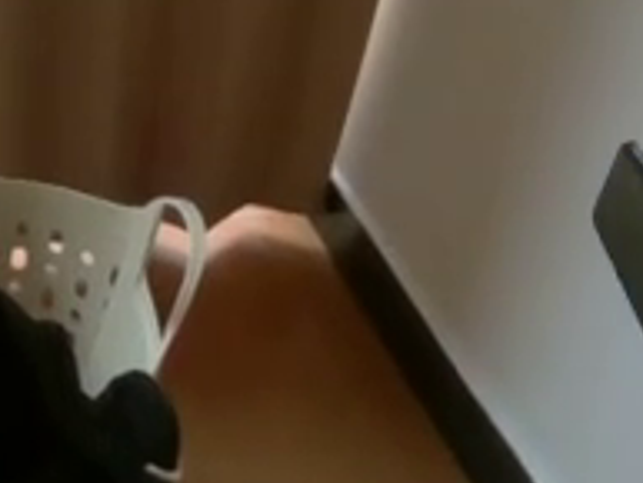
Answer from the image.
The distance from the camera to pixel (281, 28) comes out to 1.32 meters.
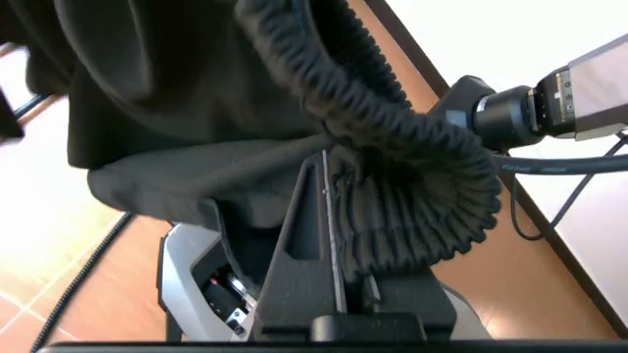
The distance from the camera to pixel (54, 180) comes out to 0.92 meters.
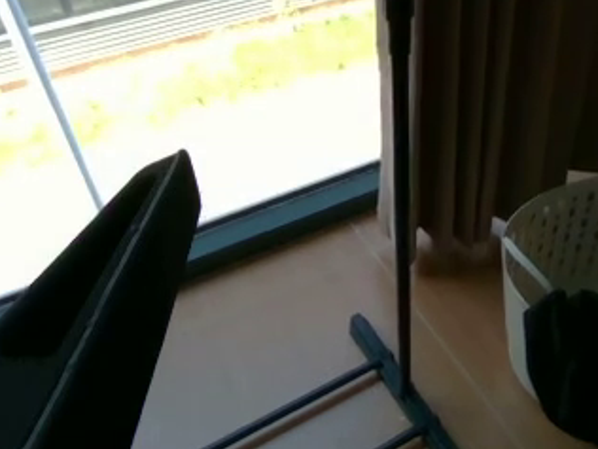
The distance from the camera to pixel (23, 232) comes out to 1.36 meters.
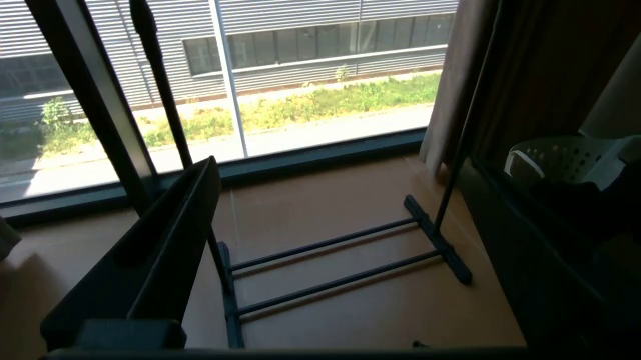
The distance from the camera to pixel (577, 44) comes out to 1.11 meters.
